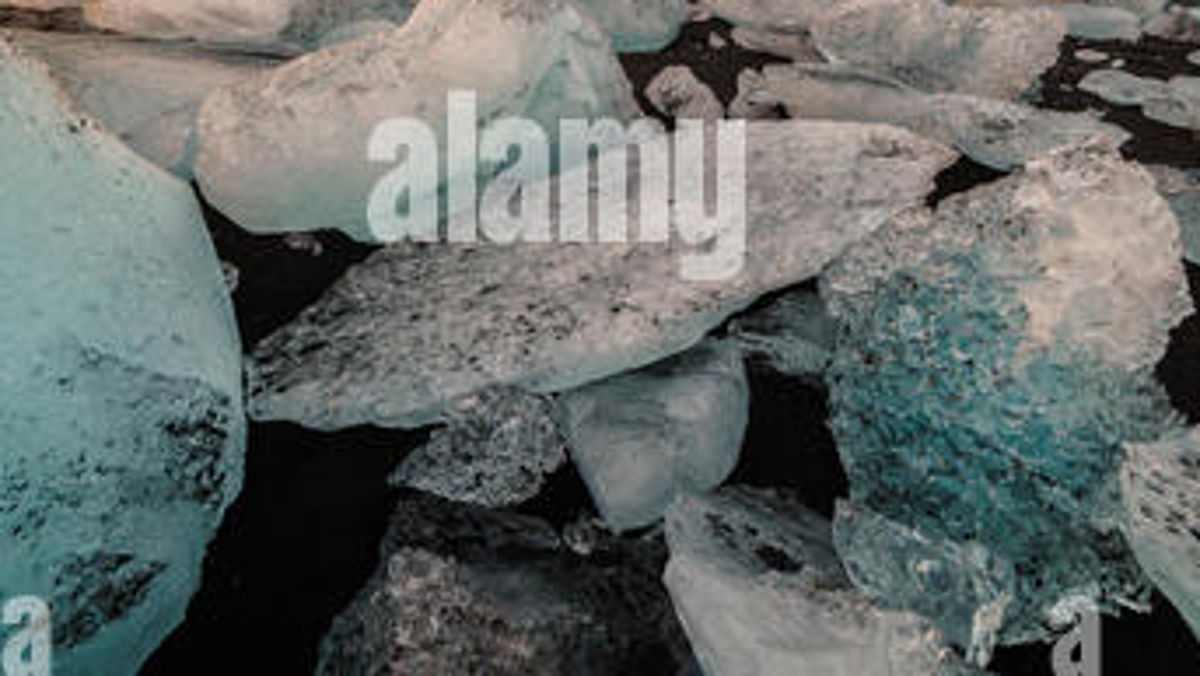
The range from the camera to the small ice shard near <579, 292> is 100.6cm.
